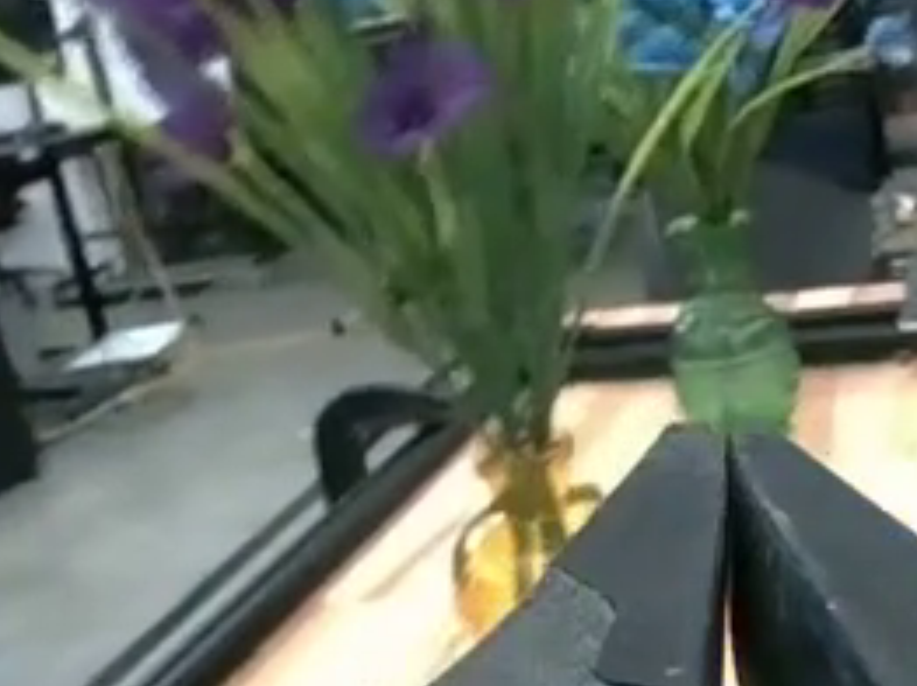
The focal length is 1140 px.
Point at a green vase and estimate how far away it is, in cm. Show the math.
Pixel: (736, 372)
Endpoints: (673, 323), (785, 323)
Size in pixels = 785 − 673 = 112 px
True size ≈ 6.3 cm
Distance = focal length × true size ÷ size in pixels = 1140 × 6.3 ÷ 112 = 64.1 cm
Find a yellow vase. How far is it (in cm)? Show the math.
Pixel: (537, 512)
Endpoints: (455, 581), (570, 439)
Size in pixels = √((570 − 455)² + (581 − 439)²) = 183 px
True size ≈ 6.2 cm
Distance = focal length × true size ÷ size in pixels = 1140 × 6.2 ÷ 183 = 38.6 cm
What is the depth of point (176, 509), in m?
3.162
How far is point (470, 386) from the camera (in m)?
0.356
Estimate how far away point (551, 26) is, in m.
0.302
